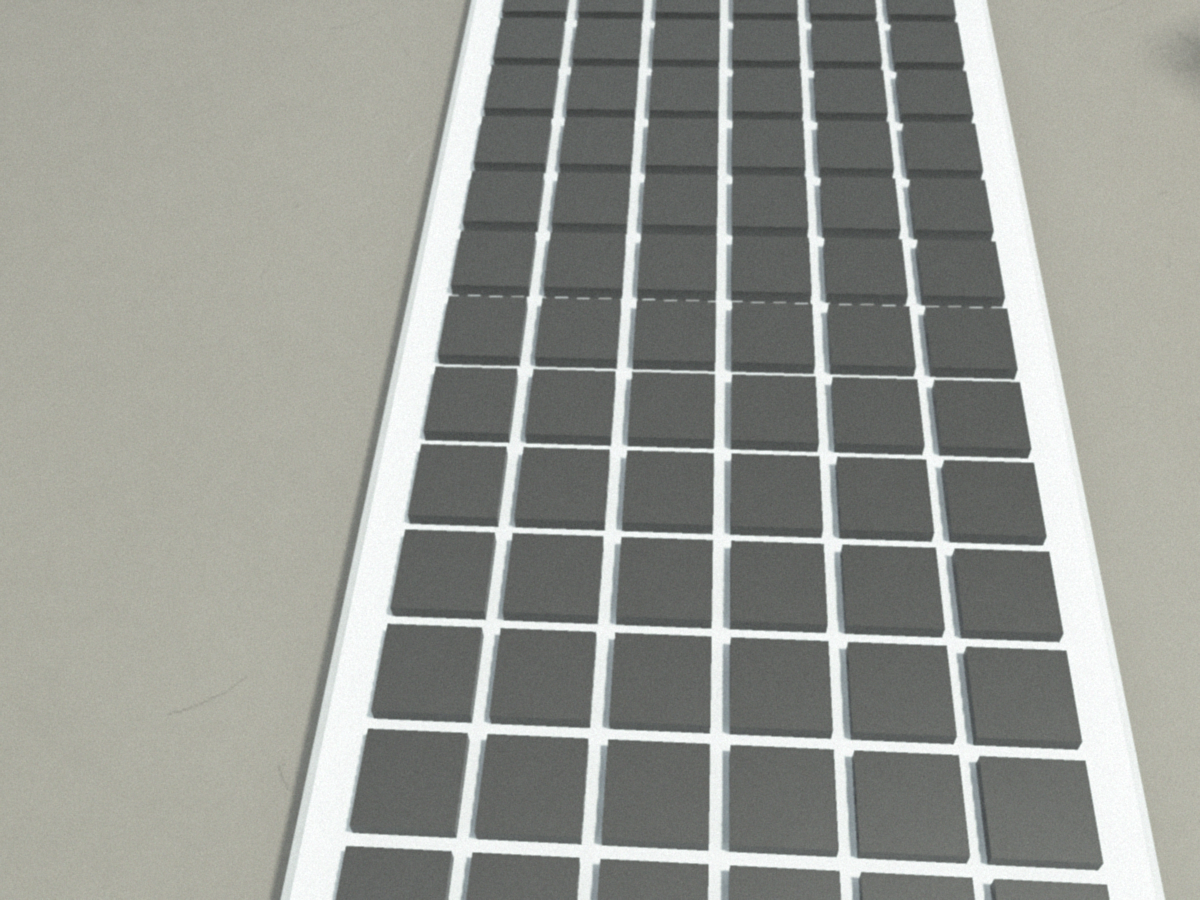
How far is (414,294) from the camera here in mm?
270

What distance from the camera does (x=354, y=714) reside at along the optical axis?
21.2 cm

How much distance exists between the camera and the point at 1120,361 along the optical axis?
27.0 cm

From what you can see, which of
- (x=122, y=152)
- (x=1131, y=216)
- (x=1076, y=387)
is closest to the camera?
(x=1076, y=387)

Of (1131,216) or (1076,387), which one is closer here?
(1076,387)

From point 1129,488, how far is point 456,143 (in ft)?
0.53

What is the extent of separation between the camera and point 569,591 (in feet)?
0.72

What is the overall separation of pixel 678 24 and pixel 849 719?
18.4cm

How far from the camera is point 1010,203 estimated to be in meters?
0.28

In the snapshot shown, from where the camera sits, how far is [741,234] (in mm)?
276

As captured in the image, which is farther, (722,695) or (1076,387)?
(1076,387)

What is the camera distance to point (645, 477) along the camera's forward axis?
0.23 metres

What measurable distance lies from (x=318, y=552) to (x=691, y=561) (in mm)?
73

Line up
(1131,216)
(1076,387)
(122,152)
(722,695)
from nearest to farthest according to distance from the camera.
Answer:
(722,695) < (1076,387) < (1131,216) < (122,152)

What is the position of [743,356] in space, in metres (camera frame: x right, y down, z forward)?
(0.028, -0.018, 0.252)

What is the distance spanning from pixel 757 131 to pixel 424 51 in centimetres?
10.1

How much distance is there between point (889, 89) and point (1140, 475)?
110 mm

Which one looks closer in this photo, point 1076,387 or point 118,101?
point 1076,387

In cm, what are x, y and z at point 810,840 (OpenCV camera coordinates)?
(3.1, 5.8, 19.3)

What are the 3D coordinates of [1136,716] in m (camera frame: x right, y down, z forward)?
(0.091, 0.045, 0.222)

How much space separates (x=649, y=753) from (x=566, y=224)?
0.12m

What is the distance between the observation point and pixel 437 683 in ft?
0.69

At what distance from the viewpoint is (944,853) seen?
0.628ft
